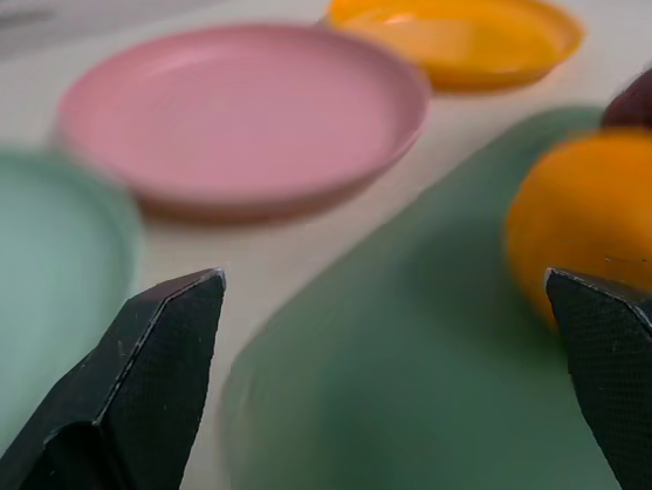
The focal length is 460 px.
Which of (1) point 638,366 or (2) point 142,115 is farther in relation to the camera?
(2) point 142,115

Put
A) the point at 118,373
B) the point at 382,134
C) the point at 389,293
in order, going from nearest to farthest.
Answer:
the point at 118,373, the point at 389,293, the point at 382,134

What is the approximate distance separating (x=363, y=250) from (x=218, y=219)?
0.07 meters

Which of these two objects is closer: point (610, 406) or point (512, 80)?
point (610, 406)

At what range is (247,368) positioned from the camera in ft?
0.52

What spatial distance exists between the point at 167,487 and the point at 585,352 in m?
0.07

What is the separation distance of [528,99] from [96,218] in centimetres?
26.6

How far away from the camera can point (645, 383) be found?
0.07 metres

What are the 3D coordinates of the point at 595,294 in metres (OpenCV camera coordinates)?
(0.048, 0.009, 0.080)

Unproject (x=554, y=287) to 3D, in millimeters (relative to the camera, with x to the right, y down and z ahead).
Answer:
(49, 9, 97)

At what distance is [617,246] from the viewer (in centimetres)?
12.8

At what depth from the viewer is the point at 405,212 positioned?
8.45 inches

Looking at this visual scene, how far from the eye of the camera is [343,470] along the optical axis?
131 millimetres

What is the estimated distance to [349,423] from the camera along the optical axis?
14.1cm

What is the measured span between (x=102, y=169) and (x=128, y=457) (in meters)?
0.18

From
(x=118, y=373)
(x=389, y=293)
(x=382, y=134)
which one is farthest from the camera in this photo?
(x=382, y=134)

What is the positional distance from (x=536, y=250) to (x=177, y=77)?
0.26 metres

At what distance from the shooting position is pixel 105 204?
20.5 centimetres

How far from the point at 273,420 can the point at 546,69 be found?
29.8 centimetres

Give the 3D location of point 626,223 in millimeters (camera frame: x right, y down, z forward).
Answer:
(86, -6, 127)

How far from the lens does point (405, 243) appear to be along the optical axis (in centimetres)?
19.9

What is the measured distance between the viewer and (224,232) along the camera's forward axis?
20.7 cm

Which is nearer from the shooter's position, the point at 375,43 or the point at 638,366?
the point at 638,366
